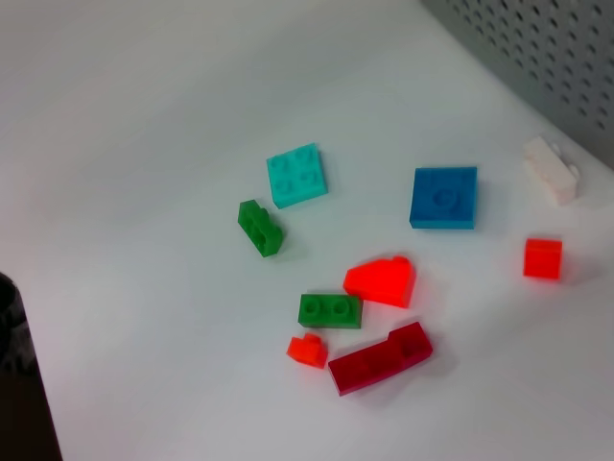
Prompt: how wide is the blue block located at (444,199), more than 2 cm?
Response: yes

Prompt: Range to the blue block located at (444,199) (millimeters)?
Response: 301 mm

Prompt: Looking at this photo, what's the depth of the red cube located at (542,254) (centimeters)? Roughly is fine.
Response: 27 cm

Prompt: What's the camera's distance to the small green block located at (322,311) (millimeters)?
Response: 299 mm

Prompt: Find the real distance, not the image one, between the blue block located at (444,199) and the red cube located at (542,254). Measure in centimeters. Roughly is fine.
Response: 6 cm

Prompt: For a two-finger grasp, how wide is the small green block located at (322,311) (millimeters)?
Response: 16 mm

